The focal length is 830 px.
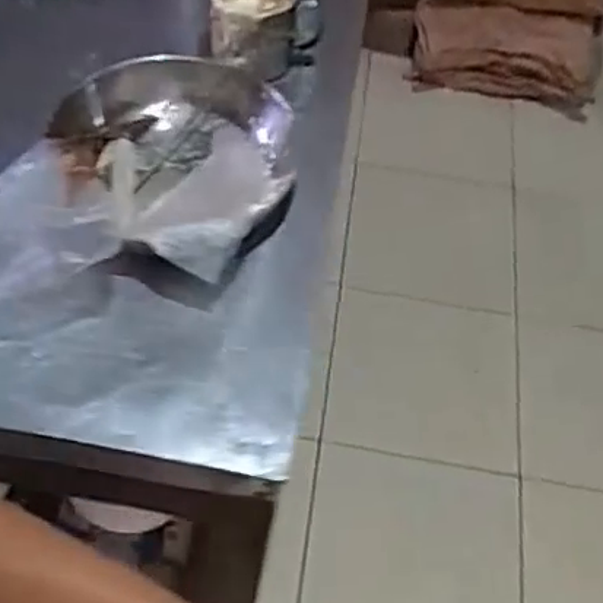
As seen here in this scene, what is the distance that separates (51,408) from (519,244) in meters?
1.590

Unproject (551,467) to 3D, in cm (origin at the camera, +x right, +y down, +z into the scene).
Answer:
(51.7, 34.8, 175.7)

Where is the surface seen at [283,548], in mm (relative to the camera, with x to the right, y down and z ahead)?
(-35, 486, 1623)

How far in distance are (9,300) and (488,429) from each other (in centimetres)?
123.3

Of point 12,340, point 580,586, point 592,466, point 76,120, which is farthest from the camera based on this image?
point 592,466

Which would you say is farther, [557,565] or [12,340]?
[557,565]

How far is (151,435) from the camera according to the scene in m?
0.719

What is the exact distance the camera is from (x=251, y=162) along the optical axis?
929 millimetres

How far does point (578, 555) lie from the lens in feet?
5.401

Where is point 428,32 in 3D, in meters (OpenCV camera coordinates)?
(0.349, -0.743, 2.379)

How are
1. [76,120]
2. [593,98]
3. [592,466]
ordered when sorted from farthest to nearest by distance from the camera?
1. [593,98]
2. [592,466]
3. [76,120]

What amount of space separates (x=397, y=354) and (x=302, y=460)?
34.1cm

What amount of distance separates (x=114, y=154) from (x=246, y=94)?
0.172 m

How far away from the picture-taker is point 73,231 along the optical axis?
74.1cm

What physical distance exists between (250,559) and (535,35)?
1866 millimetres

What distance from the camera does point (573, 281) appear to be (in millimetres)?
2091

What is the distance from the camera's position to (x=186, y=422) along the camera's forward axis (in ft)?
2.400

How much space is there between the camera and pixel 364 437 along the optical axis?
1727 millimetres

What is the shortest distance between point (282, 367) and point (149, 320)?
140 millimetres

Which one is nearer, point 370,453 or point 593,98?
point 370,453

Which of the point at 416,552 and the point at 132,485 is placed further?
the point at 416,552

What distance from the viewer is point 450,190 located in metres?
2.148

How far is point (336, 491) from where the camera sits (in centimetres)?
169.1
